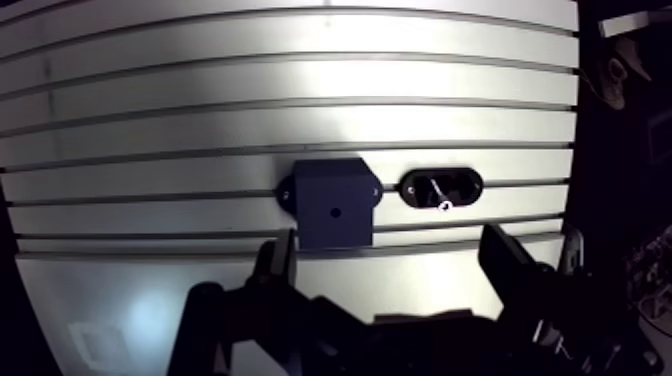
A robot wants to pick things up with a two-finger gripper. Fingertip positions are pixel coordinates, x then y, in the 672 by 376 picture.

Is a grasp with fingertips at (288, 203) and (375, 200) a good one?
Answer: Yes

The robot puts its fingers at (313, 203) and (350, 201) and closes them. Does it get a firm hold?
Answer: No

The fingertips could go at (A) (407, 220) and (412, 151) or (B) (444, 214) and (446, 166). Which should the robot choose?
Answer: B

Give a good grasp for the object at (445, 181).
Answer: [[441, 212], [451, 167]]

